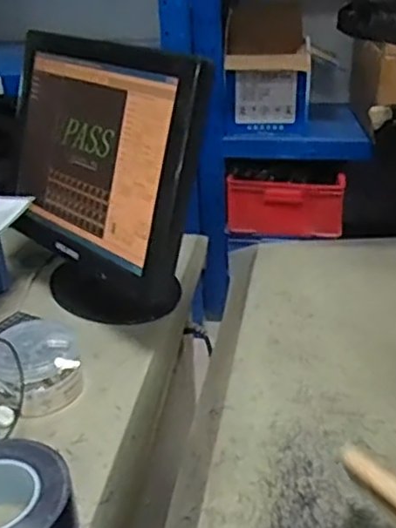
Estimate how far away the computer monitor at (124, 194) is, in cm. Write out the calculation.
Edges: (111, 41), (111, 324)
Actual size ≈ 36.6 cm
Size in the image = 324 - 41 = 283 px
Focal length ≈ 640 px
Depth = focal length * actual size / size in the image = 640 * 36.6 / 283 = 82.8 cm
